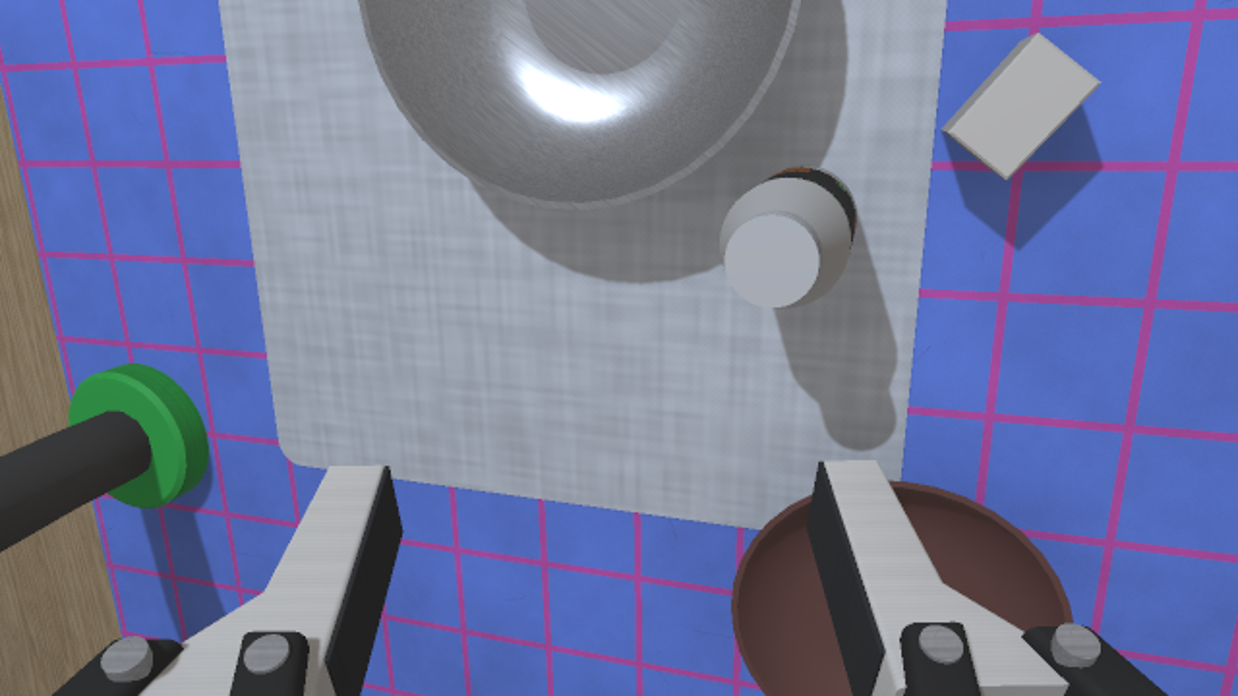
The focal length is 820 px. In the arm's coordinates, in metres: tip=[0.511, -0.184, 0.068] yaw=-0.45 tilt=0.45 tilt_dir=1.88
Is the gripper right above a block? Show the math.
Block: pixel (1020, 105)
Going straight down, the gripper lands at: (757, 284)
Gap right in the picture ≈ 0.080 m
Gap up in the picture ≈ 0.054 m
Picture right, in the arm's axes = (cos(yaw), sin(yaw)) = (cos(-0.45), sin(-0.45)) = (0.900, -0.435)
Picture up, in the arm's axes = (-sin(yaw), cos(yaw)) = (0.435, 0.900)
Move = gap right × picture right + gap up × picture up = 0.080 × (0.900, -0.435) + 0.054 × (0.435, 0.900) = (0.095, 0.014) m
Target = tip + move = (0.511, -0.184) + (0.095, 0.014) = (0.606, -0.170) m
Length of the move = √(0.095² + 0.014²) = 0.096 m
Lined up (within 0.02 m)? 0.096 ≥ 0.02, so no
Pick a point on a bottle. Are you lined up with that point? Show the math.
Bottle: pixel (788, 240)
Going straight down, the gripper lands at: (757, 284)
Gap right in the picture ≈ 0.009 m
Gap up in the picture ≈ 0.014 m
Picture right, in the arm's axes = (cos(yaw), sin(yaw)) = (cos(-0.45), sin(-0.45)) = (0.900, -0.435)
Picture up, in the arm's axes = (-sin(yaw), cos(yaw)) = (0.435, 0.900)
Move = gap right × picture right + gap up × picture up = 0.009 × (0.900, -0.435) + 0.014 × (0.435, 0.900) = (0.014, 0.009) m
Target = tip + move = (0.511, -0.184) + (0.014, 0.009) = (0.525, -0.175) m
Length of the move = √(0.014² + 0.009²) = 0.017 m
Lined up (within 0.02 m)? 0.017 < 0.02, so yes
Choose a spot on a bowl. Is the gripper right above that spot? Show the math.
Bowl: pixel (797, 611)
Going straight down, the gripper lands at: (757, 284)
Gap right in the picture ≈ 0.014 m
Gap up in the picture ≈ -0.187 m
Picture right, in the arm's axes = (cos(yaw), sin(yaw)) = (cos(-0.45), sin(-0.45)) = (0.900, -0.435)
Picture up, in the arm's axes = (-sin(yaw), cos(yaw)) = (0.435, 0.900)
Move = gap right × picture right + gap up × picture up = 0.014 × (0.900, -0.435) + (-0.187) × (0.435, 0.900) = (-0.069, -0.174) m
Target = tip + move = (0.511, -0.184) + (-0.069, -0.174) = (0.442, -0.358) m
Length of the move = √((-0.069)² + (-0.174)²) = 0.187 m
Lined up (within 0.02 m)? 0.187 ≥ 0.02, so no
